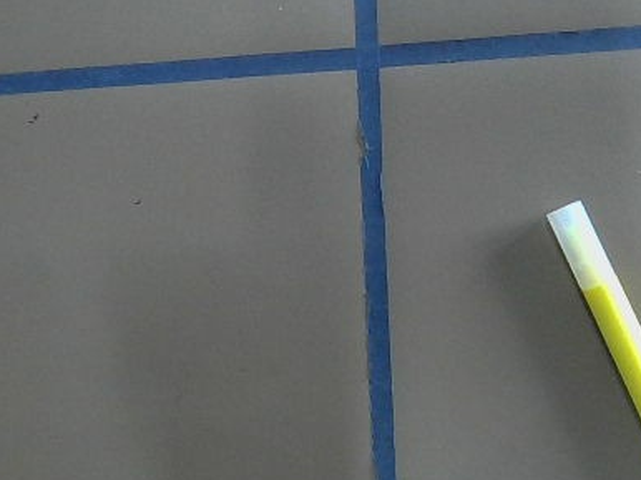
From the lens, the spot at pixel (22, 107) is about 0.37 m away.
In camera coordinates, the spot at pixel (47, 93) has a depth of 0.37 m.
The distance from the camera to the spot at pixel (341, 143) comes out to 0.35 m.
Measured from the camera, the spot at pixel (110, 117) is 0.36 m away.
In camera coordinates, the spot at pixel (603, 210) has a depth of 0.33 m.
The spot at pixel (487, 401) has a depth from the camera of 0.33 m.
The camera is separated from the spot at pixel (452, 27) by 0.34 m.
